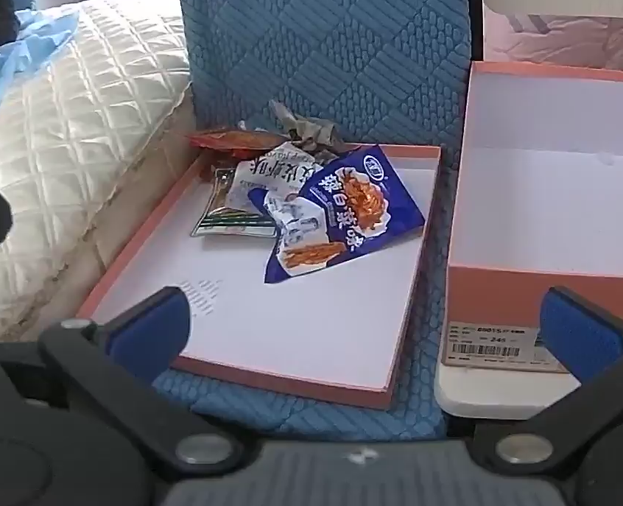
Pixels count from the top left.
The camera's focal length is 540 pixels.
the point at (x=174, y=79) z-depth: 70.0 cm.
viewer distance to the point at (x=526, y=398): 42.5 cm.
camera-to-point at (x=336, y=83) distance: 66.5 cm.
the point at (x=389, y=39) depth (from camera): 60.6 cm.
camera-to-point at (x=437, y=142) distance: 67.1 cm.
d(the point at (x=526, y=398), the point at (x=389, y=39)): 42.3 cm.
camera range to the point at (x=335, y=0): 59.5 cm.
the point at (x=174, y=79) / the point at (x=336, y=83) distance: 21.9 cm.
